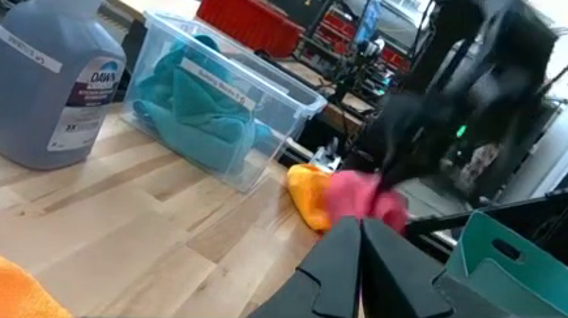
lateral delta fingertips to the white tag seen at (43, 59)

left 248 millimetres

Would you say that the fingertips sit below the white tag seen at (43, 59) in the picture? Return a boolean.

true

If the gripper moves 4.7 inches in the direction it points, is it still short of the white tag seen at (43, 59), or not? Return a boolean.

true

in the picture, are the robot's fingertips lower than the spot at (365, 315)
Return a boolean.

false

